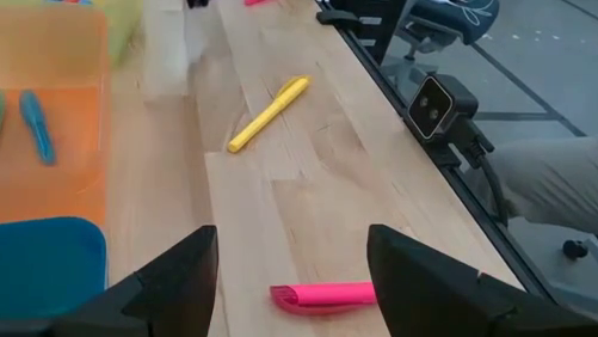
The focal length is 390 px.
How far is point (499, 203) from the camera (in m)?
0.295
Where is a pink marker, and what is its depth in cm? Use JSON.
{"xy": [324, 298], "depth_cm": 21.9}
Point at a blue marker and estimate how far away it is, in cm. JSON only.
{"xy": [37, 128], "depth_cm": 28.6}
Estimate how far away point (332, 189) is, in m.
0.294
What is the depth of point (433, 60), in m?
2.211
